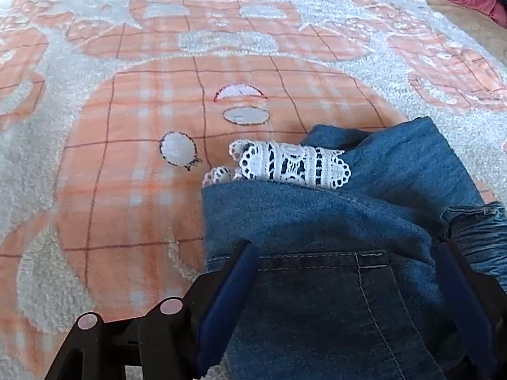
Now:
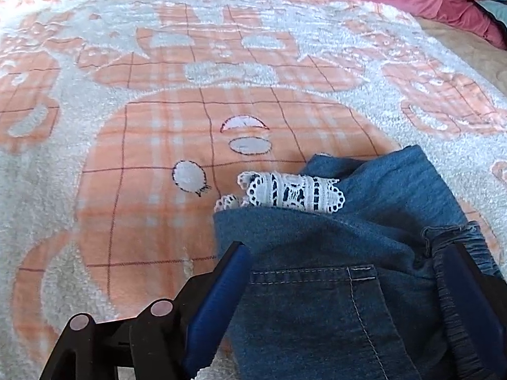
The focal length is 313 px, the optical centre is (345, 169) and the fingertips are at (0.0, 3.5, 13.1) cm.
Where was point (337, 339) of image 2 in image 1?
[344, 334]
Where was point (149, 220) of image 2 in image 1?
[133, 198]
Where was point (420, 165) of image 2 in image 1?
[431, 138]
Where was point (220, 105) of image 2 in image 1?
[215, 73]
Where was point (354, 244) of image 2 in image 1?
[363, 225]
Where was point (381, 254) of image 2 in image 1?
[393, 237]
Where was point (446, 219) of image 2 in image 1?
[460, 197]
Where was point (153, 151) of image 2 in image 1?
[140, 123]
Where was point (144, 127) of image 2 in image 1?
[132, 98]
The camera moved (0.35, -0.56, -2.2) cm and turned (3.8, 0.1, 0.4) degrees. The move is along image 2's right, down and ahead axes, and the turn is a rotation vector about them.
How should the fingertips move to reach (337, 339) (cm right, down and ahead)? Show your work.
In image 1: (344, 334)
Lens distortion: too large to triangulate
Estimated depth ≈ 12.1 cm
Right of the camera ≈ -0.4 cm
Down from the camera ≈ 7.4 cm
From the fingertips = (right, down, depth) - fingertips = (-0.4, 7.4, 12.1) - (0.0, 3.5, 13.1) = (-0.4, 3.9, -1.0) cm
Is that point where the fingertips would close? no
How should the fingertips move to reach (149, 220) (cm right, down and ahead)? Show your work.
In image 1: (133, 198)
Lens distortion: too large to triangulate
Estimated depth ≈ 16.8 cm
Right of the camera ≈ -12.5 cm
Down from the camera ≈ 3.2 cm
From the fingertips = (right, down, depth) - fingertips = (-12.5, 3.2, 16.8) - (0.0, 3.5, 13.1) = (-12.5, -0.3, 3.7) cm
Is that point where the fingertips would close? no
